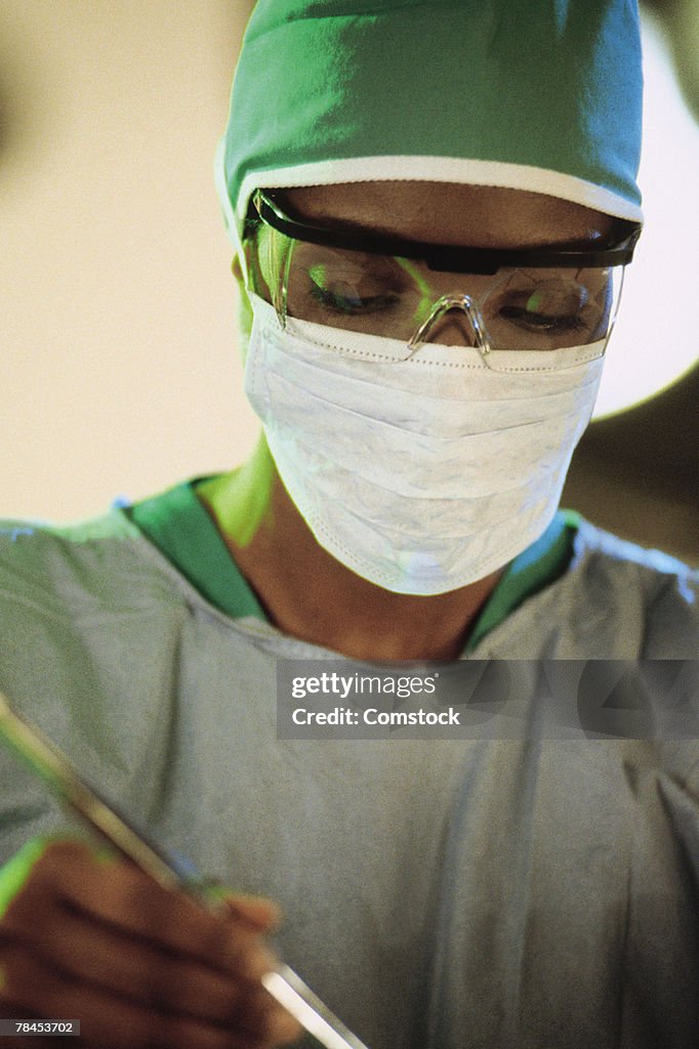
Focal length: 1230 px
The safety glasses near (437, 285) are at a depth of forty-seven centimetres.
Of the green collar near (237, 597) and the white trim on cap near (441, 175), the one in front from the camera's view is the white trim on cap.
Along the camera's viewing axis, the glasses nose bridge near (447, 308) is forty-seven centimetres out.
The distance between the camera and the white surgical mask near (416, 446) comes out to forty-eight centimetres.
